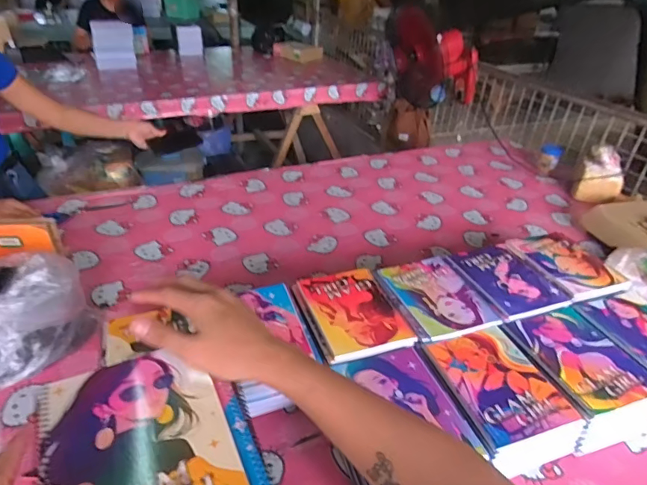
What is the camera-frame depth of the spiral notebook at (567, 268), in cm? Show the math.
Opposite edges: (504, 243), (630, 285)
Physical size parallel to the image plane ≈ 27.3 cm
Size in pixels = √((630 - 504)² + (285 - 243)²) = 133 px
Focal length ≈ 460 px
Distance = focal length · physical size / size in pixels = 460 · 27.3 / 133 = 94.4 cm
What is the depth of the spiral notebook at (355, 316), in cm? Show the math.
Opposite edges: (293, 286), (417, 340)
Physical size parallel to the image plane ≈ 23.4 cm
Size in pixels = √((417 - 293)² + (340 - 286)²) = 135 px
Distance = focal length · physical size / size in pixels = 460 · 23.4 / 135 = 79.7 cm
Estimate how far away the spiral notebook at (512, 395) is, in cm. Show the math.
Opposite edges: (423, 346), (582, 418)
Physical size parallel to the image plane ≈ 26.0 cm
Size in pixels = √((582 - 423)² + (418 - 346)²) = 175 px
Distance = focal length · physical size / size in pixels = 460 · 26.0 / 175 = 68.3 cm
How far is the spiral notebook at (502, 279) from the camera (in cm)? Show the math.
Opposite edges: (448, 256), (571, 302)
Physical size parallel to the image plane ≈ 25.6 cm
Size in pixels = √((571 - 448)² + (302 - 256)²) = 131 px
Distance = focal length · physical size / size in pixels = 460 · 25.6 / 131 = 89.9 cm
